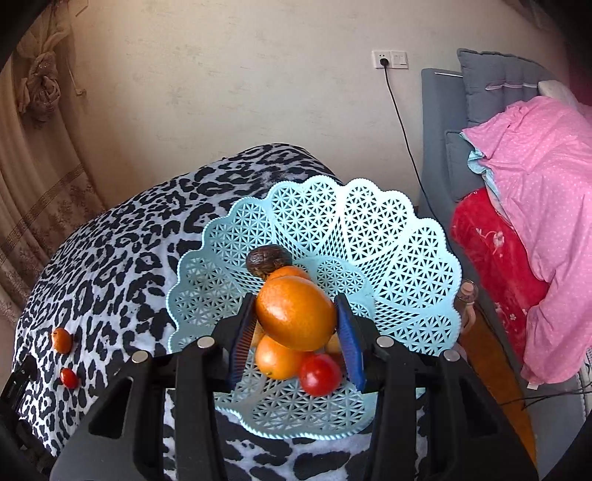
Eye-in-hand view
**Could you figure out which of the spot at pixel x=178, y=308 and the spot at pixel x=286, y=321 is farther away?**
The spot at pixel x=178, y=308

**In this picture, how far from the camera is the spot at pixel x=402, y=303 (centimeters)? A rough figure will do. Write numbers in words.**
Sixteen centimetres

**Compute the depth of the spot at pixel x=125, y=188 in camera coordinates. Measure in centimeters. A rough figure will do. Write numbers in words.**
Ninety-two centimetres

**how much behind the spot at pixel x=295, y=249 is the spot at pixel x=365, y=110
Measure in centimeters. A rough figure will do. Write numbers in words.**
Sixty-two centimetres

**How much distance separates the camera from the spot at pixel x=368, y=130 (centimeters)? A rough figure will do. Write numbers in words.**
Ninety-one centimetres

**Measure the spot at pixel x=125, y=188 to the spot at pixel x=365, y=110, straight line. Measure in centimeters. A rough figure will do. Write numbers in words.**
One hundred twenty-two centimetres

